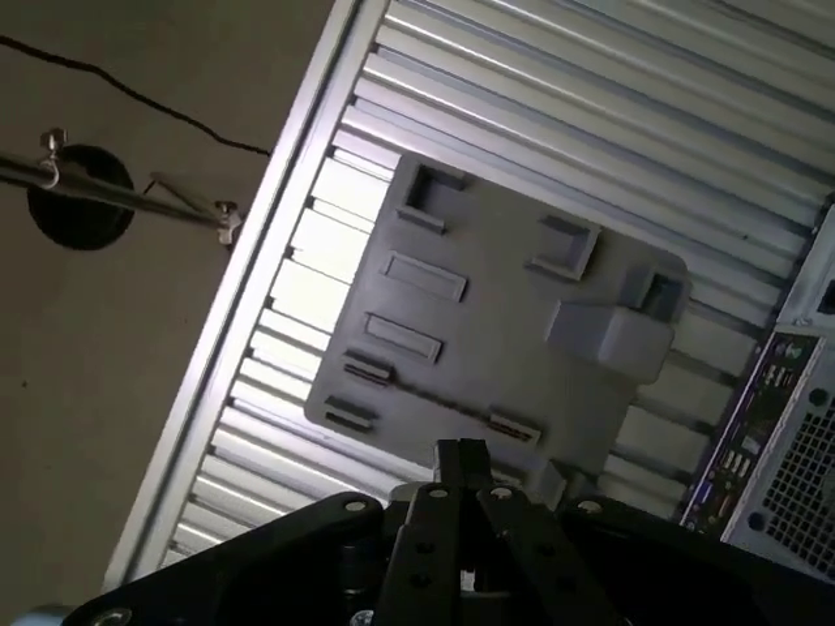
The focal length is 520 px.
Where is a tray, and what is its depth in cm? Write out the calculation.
Position in the image: (510, 327)
Opposite edges: (352, 283), (634, 393)
Size in pixels = √((634 - 352)² + (393 - 283)²) = 303 px
True size ≈ 21.6 cm
Depth = focal length × true size / size in pixels = 520 × 21.6 / 303 = 37.1 cm
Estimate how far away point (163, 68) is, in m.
1.13
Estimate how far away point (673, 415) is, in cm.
37.4
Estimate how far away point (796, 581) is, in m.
0.09
